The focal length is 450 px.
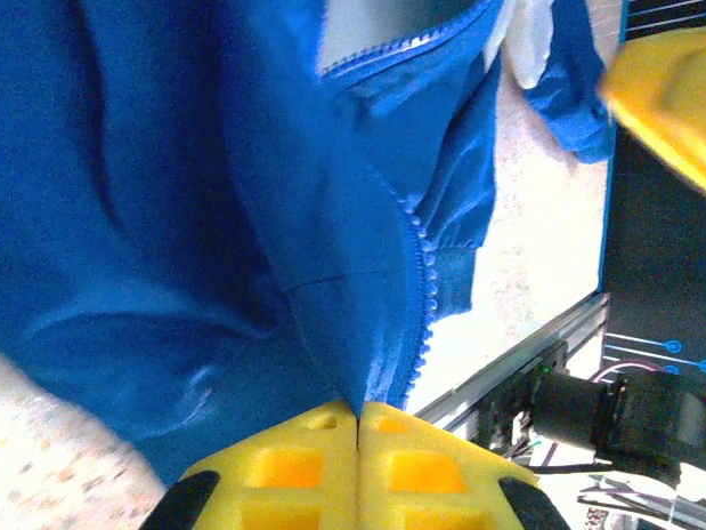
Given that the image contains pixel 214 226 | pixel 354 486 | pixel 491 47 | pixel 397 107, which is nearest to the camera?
pixel 354 486

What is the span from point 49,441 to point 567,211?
1.564 feet

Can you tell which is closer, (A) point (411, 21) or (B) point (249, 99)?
(B) point (249, 99)

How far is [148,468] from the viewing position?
151mm

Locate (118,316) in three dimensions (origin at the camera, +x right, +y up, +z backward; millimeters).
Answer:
(-64, -14, -120)

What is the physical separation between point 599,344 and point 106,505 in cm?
67.6

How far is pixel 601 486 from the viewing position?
664 millimetres

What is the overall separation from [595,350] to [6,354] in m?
0.70

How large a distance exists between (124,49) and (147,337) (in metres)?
0.08

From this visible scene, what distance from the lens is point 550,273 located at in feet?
1.47

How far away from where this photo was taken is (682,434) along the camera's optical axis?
12.62 inches

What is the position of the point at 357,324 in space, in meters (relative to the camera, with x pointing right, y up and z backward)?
(0.001, -0.014, -0.102)

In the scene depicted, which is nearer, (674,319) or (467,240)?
(467,240)

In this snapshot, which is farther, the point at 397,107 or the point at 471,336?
the point at 471,336

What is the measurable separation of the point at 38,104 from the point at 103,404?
0.257 feet

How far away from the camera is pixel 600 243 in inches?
23.16

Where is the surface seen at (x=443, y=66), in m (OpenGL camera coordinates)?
(0.036, 0.080, -0.178)

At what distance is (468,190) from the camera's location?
222mm

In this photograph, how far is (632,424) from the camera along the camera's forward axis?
33.9 centimetres

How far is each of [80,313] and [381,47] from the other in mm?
126

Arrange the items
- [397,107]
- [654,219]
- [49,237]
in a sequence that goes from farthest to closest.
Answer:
1. [654,219]
2. [397,107]
3. [49,237]

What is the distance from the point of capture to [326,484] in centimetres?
6.2

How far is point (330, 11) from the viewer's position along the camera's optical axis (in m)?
0.17
